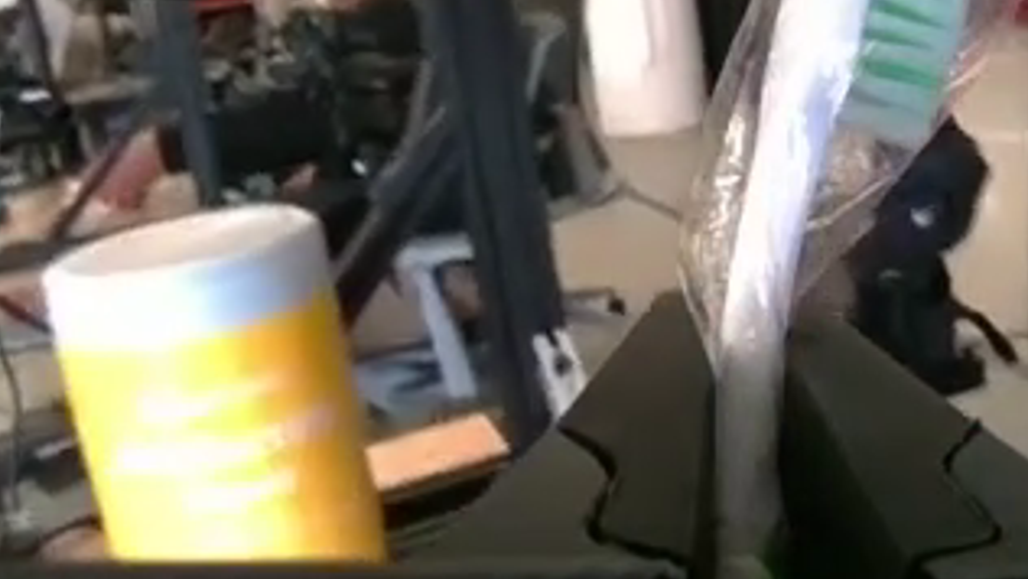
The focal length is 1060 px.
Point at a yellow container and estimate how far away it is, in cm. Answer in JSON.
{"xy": [203, 346], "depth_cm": 39.0}
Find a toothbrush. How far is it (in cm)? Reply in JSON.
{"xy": [873, 11], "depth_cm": 9.7}
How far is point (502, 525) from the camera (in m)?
0.063
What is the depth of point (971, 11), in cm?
9.9
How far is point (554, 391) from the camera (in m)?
0.550
